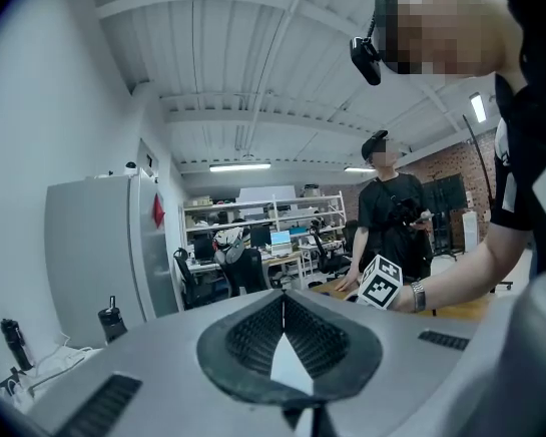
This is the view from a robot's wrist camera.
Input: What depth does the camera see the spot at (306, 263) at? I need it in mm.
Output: 3244 millimeters
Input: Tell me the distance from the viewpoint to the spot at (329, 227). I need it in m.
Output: 3.808 meters
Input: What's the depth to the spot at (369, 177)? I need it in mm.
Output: 4230 millimeters
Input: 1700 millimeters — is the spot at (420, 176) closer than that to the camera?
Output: no
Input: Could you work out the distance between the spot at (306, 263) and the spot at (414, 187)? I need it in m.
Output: 2.762 meters
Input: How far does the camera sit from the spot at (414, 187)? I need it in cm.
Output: 76.7 centimeters
